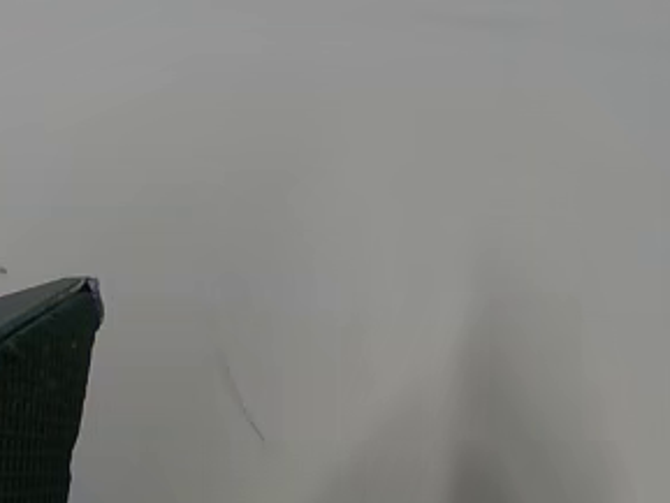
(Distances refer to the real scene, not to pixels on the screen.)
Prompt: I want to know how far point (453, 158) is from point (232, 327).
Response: 3.1 in

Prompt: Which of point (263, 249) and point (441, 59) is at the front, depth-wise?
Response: Point (263, 249)

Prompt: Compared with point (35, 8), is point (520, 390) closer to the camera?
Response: Yep

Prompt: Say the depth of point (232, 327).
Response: 6.6 in

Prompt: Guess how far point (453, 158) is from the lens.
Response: 8.7 in

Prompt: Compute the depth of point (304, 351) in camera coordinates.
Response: 6.5 in

